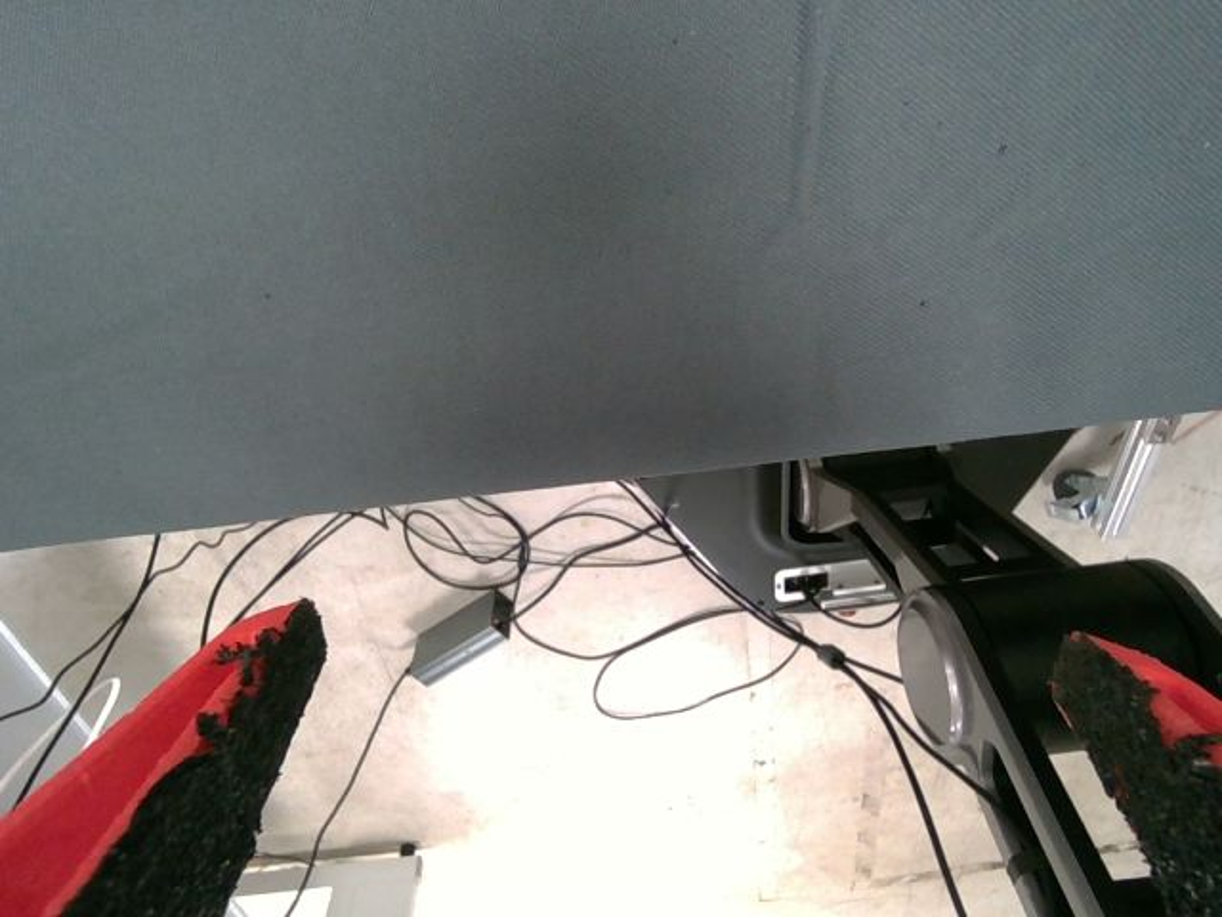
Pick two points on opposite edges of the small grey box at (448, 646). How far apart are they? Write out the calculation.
True size ≈ 22.0 cm
Opposite edges: (411, 670), (511, 606)
Size in pixels = √((511 - 411)² + (670 - 606)²) = 119 px
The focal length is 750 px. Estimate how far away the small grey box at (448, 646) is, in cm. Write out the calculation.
Distance from the camera = focal length · true size / size in pixels = 750 · 22.0 / 119 = 138.7 cm
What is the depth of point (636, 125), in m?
0.158
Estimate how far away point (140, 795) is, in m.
0.061
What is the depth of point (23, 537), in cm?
20.5
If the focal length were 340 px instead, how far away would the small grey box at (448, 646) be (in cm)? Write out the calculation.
Distance from the camera = focal length · true size / size in pixels = 340 · 22.0 / 119 = 62.9 cm
